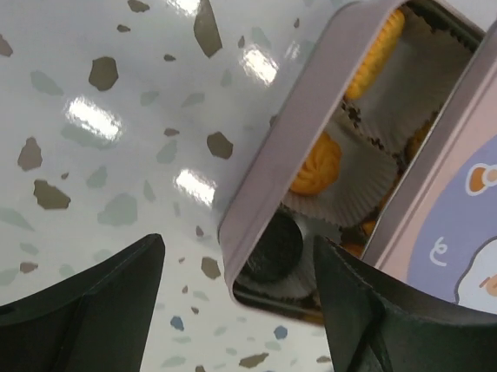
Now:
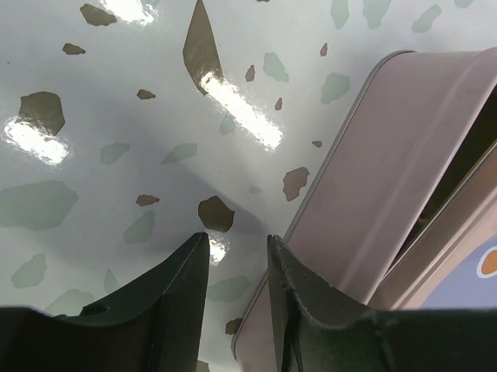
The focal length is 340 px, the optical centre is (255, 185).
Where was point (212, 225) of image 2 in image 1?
[217, 153]
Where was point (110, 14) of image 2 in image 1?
[146, 4]
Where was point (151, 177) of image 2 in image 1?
[174, 116]
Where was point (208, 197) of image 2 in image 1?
[213, 132]
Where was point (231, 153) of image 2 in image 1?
[229, 100]
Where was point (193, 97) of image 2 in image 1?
[201, 60]
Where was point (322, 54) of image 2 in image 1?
[296, 26]
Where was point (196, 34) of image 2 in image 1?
[202, 15]
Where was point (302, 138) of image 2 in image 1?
[281, 88]
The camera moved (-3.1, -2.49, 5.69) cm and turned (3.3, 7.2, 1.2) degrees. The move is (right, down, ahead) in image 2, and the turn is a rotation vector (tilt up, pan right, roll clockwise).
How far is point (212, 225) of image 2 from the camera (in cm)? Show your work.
Match in image 1: (217, 153)
Lens distortion: small
Corrected for the turn = (217, 153) rotated by (-3.3, -7.2, -1.2) degrees = (173, 173)
Shift in y = 173 - 225 = -52 px
Pixels from centre = 173 - 185 = -12 px
Depth = (focal length * move down - pixels from centre * move ahead) / shift = (340 * (-2.49) - (-12) * 5.69) / (-52) = (-846.6 - (-68.28)) / (-52) = -778.32 / (-52) = 15.0 cm
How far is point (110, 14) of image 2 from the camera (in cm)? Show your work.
Match in image 1: (146, 4)
Lens distortion: small
Corrected for the turn = (146, 4) rotated by (-3.3, -7.2, -1.2) degrees = (97, 23)
Shift in x = 97 - 110 = -13 px
Pixels from centre = 97 - 255 = -158 px
Depth = (focal length * move right - pixels from centre * move ahead) / shift = (340 * (-3.1) - (-158) * 5.69) / (-13) = (-1054 - (-899.02)) / (-13) = -154.98 / (-13) = 11.9 cm
